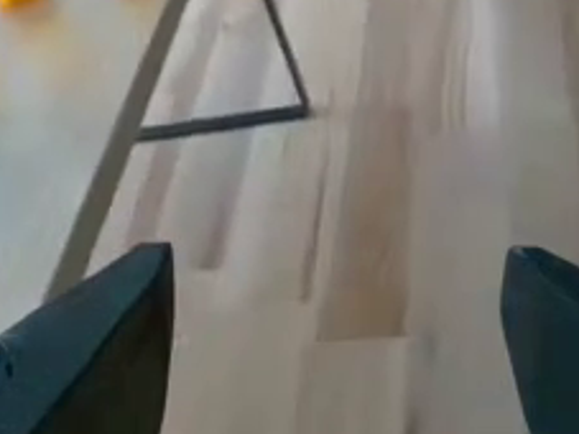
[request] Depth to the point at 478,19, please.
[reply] About 0.475 m
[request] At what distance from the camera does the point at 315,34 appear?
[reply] About 0.517 m
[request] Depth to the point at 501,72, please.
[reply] About 0.438 m
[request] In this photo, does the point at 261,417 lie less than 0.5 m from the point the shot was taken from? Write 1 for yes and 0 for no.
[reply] 1
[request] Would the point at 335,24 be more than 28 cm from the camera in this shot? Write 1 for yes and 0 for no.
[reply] 1
